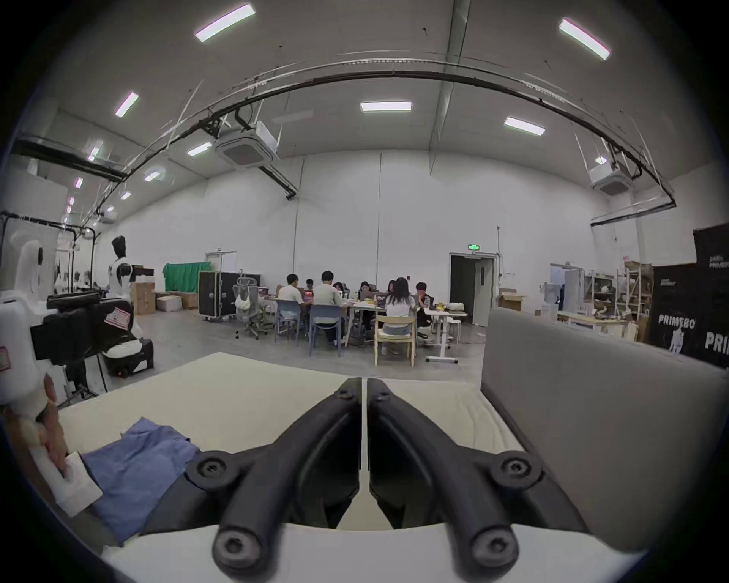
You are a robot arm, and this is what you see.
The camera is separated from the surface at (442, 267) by 596cm.
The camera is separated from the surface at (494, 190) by 563cm.
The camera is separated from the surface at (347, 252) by 629cm.
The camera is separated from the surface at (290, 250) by 654cm.
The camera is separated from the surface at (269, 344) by 356cm.
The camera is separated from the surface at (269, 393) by 104cm.
